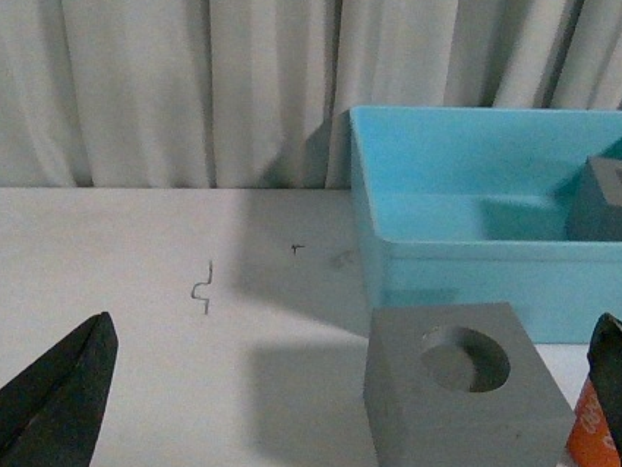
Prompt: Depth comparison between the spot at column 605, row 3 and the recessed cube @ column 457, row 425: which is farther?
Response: the spot at column 605, row 3

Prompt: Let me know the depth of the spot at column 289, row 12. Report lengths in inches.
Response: ~20.6 inches

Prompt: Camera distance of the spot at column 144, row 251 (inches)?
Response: ~21.5 inches

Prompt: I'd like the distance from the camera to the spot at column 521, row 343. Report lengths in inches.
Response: ~13.7 inches

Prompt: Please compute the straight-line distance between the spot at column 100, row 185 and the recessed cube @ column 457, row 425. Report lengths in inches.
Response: ~18.6 inches

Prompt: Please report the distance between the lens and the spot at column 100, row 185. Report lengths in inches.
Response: ~24.8 inches

